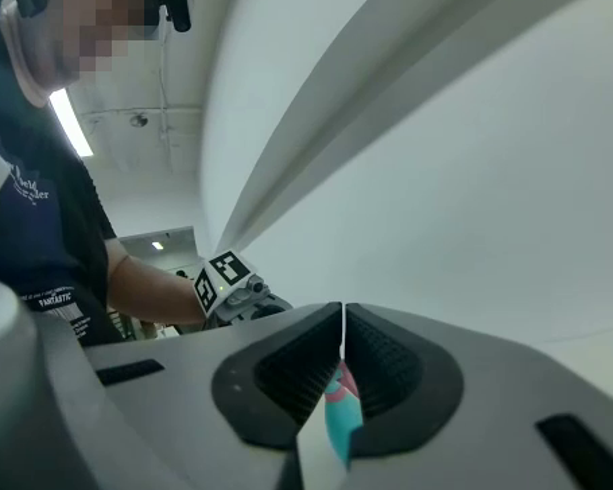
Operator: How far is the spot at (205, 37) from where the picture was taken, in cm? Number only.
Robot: 118.9
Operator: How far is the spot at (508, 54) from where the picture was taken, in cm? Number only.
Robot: 14.5
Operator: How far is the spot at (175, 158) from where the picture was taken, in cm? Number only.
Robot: 284.9
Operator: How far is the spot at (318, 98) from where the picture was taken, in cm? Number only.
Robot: 45.1
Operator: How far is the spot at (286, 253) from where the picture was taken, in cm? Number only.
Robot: 107.5
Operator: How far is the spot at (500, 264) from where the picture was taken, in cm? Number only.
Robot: 28.6
